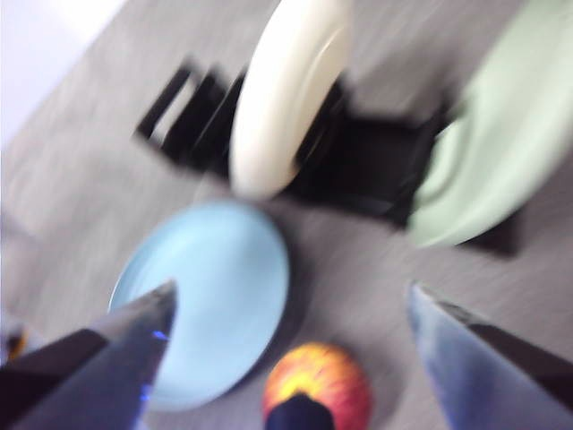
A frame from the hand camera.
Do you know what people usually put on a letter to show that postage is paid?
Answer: A stamp
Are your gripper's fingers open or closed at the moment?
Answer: Open
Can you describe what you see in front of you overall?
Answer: I'm looking down at a grey surface with a round blue dish and a red and yellow fruit that looks like an apple. Beyond them is a black rack holding a cream-coloured piece and a pale green piece of dishware. The tips of my gripper show at the bottom of the view.
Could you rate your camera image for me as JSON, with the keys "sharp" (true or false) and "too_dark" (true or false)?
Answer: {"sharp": false, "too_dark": false}
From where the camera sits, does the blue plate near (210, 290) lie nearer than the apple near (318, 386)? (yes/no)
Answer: no
